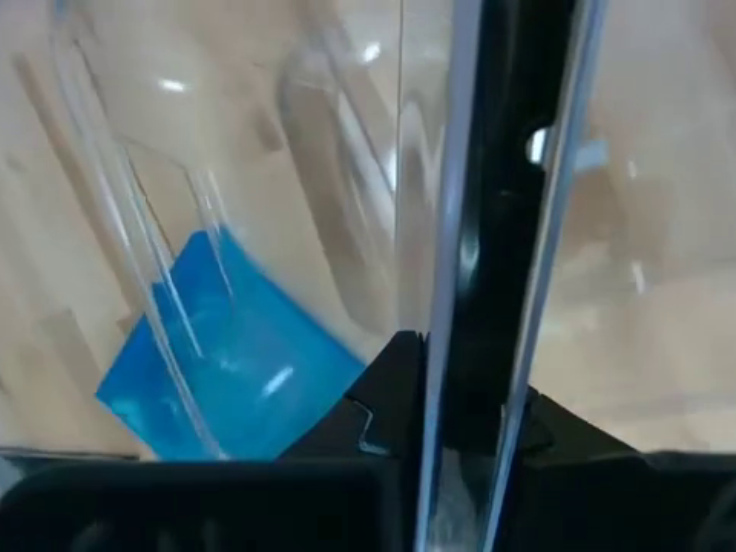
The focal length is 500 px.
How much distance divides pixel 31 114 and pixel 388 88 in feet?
0.691

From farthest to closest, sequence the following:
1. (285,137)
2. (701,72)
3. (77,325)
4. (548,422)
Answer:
1. (77,325)
2. (285,137)
3. (701,72)
4. (548,422)

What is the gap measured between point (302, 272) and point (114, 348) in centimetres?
14.0

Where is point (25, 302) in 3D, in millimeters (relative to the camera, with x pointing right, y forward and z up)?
(-216, 323, -17)

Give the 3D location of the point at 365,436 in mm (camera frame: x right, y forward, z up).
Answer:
(0, 63, -20)

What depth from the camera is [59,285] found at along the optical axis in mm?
311

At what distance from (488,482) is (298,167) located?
193 mm

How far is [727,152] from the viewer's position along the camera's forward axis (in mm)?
188

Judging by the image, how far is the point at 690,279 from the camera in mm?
202

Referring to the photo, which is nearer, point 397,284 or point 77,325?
point 397,284

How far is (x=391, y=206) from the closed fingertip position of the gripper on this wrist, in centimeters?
13.5

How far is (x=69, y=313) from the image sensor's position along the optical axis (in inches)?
12.32

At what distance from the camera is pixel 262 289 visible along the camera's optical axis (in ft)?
0.871

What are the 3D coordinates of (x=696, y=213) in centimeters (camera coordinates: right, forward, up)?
(13.4, 19.6, 2.5)

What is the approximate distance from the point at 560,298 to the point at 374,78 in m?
0.128

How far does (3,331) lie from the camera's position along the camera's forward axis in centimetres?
33.4

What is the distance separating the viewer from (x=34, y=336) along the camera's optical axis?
0.327 metres

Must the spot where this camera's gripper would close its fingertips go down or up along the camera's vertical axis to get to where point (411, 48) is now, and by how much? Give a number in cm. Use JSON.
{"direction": "up", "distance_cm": 11.8}

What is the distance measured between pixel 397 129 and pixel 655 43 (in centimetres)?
10.8

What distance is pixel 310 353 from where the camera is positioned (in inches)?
10.43

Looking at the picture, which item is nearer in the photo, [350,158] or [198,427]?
[350,158]

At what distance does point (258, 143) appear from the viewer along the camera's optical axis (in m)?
0.244

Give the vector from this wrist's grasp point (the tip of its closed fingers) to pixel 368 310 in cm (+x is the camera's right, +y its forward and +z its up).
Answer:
(-1.5, 13.5, 0.2)

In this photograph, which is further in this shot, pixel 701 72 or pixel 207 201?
pixel 207 201

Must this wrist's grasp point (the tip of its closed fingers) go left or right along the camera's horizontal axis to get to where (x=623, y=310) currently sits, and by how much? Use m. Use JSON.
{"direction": "right", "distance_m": 0.096}

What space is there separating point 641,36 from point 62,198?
307 millimetres

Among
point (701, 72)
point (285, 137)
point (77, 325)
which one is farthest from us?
point (77, 325)
